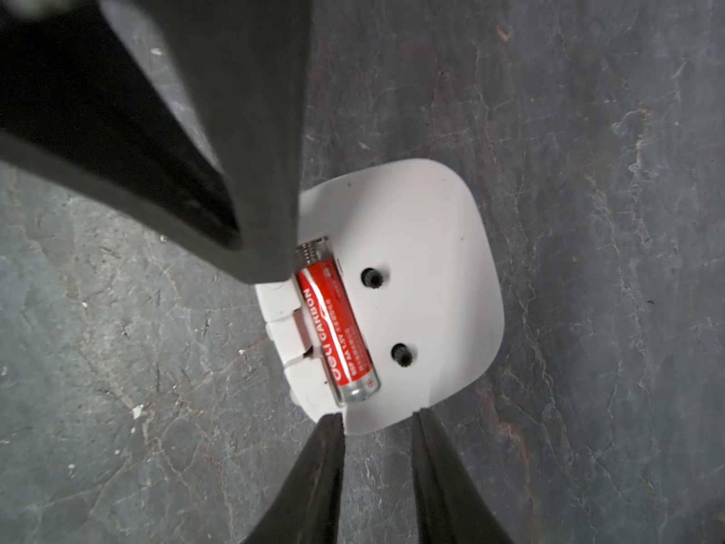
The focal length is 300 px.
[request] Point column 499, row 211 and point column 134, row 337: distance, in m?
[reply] 0.180
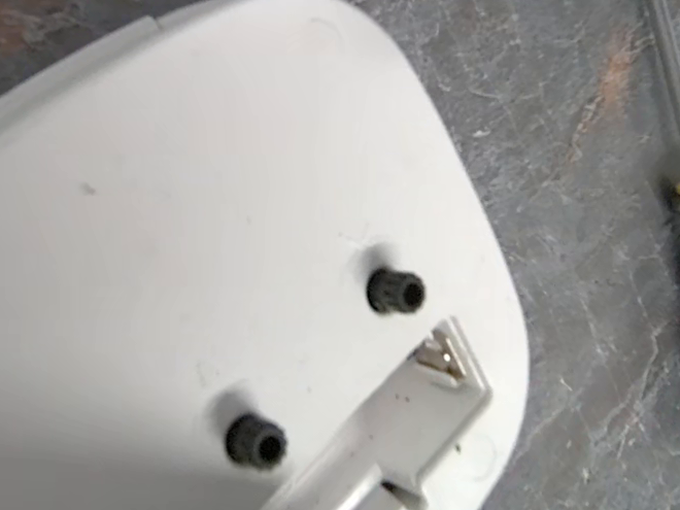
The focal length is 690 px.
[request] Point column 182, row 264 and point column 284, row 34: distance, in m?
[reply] 0.038
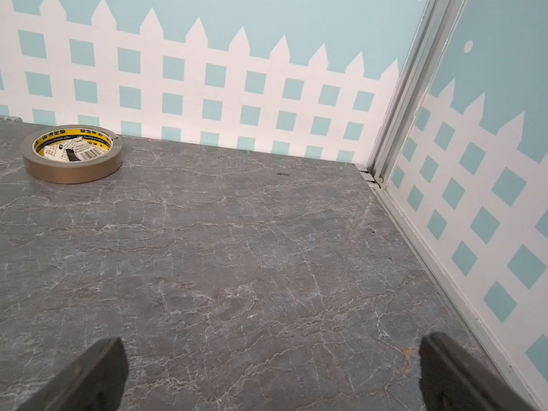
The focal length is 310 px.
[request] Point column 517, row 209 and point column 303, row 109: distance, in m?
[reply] 0.318
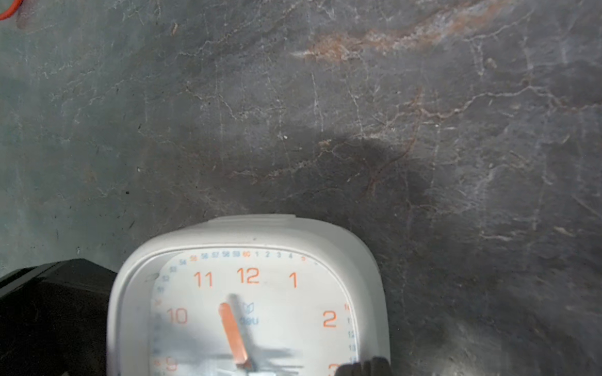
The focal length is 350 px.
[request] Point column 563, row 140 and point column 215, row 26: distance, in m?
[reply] 0.185
